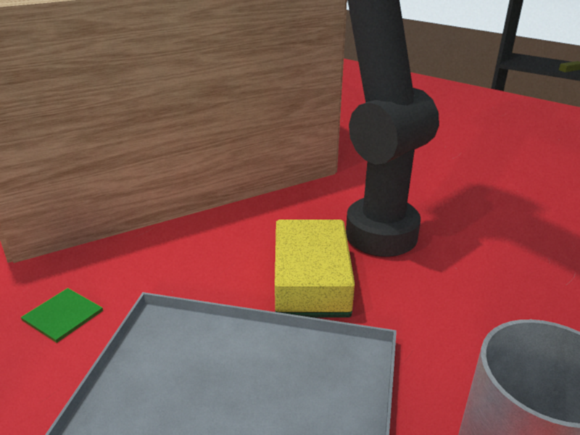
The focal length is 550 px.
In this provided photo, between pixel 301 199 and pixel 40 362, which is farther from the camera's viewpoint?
pixel 301 199

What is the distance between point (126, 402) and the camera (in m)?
0.428

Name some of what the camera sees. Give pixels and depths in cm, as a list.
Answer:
- tile [61, 315]: 51.0 cm
- sponge [313, 269]: 51.2 cm

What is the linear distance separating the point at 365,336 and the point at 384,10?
0.970 feet

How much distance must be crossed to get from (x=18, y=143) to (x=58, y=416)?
0.268 metres

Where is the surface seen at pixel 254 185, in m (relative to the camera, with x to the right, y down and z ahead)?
(-0.045, -0.041, 0.699)

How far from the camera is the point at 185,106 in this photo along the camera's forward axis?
1.970 feet

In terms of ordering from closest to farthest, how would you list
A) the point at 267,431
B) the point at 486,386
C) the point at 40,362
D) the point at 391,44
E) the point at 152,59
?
the point at 486,386 → the point at 267,431 → the point at 40,362 → the point at 391,44 → the point at 152,59

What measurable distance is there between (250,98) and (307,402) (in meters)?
0.356

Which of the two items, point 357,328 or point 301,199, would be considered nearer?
point 357,328

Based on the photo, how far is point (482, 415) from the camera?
34.1 cm

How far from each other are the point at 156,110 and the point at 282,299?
0.810 feet

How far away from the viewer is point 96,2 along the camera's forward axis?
0.508 m

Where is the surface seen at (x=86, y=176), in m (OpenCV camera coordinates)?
(-0.214, -0.043, 0.580)

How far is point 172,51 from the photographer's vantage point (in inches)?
22.25

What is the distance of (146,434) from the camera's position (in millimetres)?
403

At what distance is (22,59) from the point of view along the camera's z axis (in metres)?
0.498

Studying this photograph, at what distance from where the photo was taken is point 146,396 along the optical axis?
433mm
